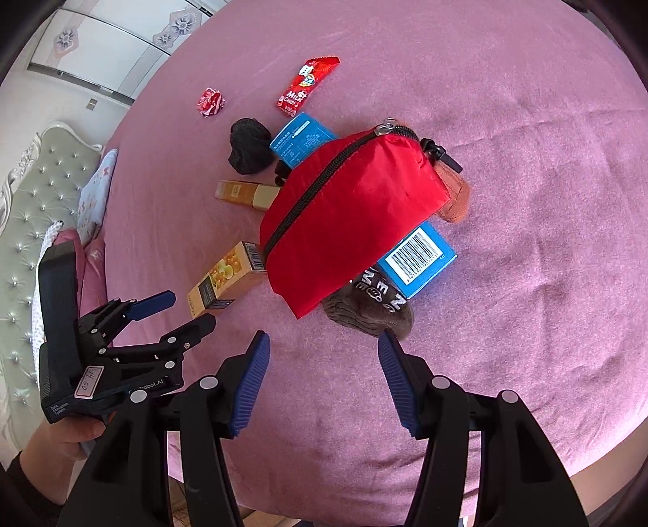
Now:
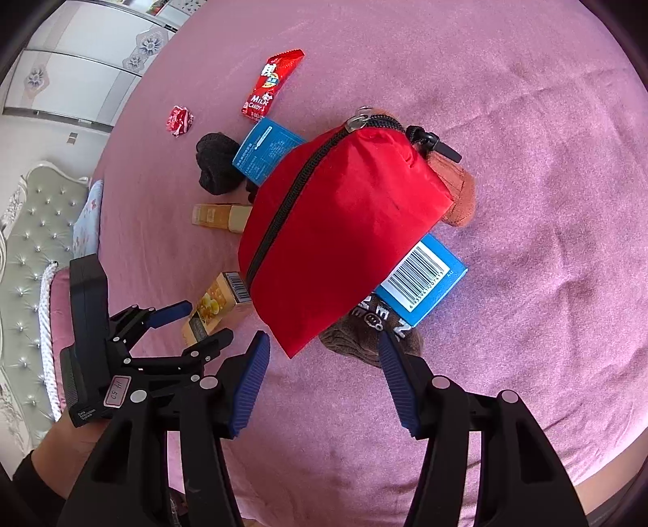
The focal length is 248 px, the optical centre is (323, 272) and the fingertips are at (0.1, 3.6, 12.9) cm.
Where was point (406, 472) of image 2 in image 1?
[386, 447]
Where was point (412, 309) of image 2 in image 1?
[408, 282]
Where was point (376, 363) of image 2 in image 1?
[372, 332]
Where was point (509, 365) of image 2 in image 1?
[487, 350]
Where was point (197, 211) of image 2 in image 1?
[221, 187]
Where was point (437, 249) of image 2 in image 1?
[434, 237]
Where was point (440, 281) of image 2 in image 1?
[433, 262]
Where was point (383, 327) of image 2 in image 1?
[382, 299]
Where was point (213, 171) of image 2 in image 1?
[244, 152]
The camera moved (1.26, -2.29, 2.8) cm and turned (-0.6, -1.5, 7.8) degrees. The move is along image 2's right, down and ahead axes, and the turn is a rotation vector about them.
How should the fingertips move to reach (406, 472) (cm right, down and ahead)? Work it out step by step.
Match in image 1: (386, 447)
Lens distortion: too large to triangulate
Estimated depth ≈ 15.3 cm
Right of the camera ≈ 7.2 cm
Down from the camera ≈ 17.2 cm
From the fingertips = (right, down, depth) − fingertips = (7.2, 17.2, 15.3) − (0.1, 3.6, 12.9) = (7.1, 13.6, 2.4) cm
Between the fingers? no
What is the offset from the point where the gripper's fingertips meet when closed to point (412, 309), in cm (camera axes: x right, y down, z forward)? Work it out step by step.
Match in image 1: (408, 282)
Lens distortion: small
Corrected for the turn = (408, 282) rotated by (0.6, 1.5, -7.8) degrees = (416, 267)
Shift in y = 267 − 309 = -42 px
Pixels from centre = 267 − 272 = -5 px
Depth = (focal length × move down − pixels from centre × move ahead) / shift = (248 × (-2.29) − (-5) × 2.8) / (-42) = (-567.92 − (-14)) / (-42) = -553.92 / (-42) = 13.2 cm
Right of the camera ≈ 5.0 cm
Down from the camera ≈ 2.1 cm
From the fingertips = (right, down, depth) − fingertips = (5.0, 2.1, 13.2) − (0.1, 3.6, 12.9) = (4.9, -1.5, 0.3) cm
Between the fingers? maybe
